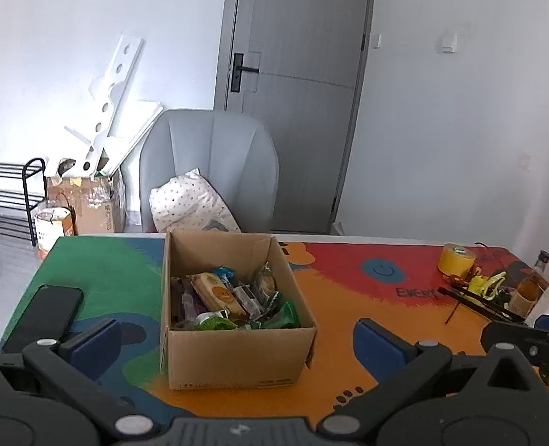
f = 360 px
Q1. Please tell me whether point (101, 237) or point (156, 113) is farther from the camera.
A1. point (156, 113)

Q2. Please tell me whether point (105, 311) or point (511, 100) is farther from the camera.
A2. point (511, 100)

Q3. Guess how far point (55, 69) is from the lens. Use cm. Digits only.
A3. 163

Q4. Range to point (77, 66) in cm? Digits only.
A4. 166

